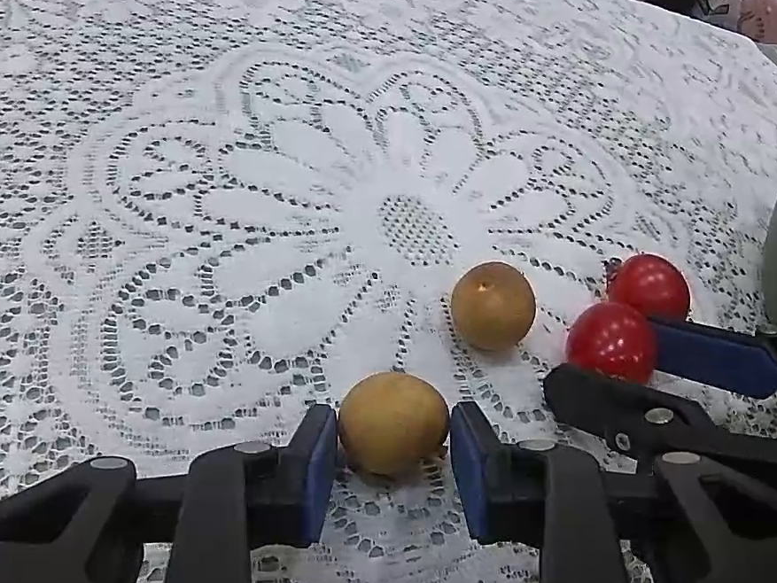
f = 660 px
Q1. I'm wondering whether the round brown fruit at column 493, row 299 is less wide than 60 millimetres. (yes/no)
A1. Yes.

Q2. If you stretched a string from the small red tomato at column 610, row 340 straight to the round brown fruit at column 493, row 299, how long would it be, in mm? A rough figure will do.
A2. 38 millimetres.

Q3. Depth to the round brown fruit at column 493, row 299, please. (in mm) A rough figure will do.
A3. 194 millimetres.

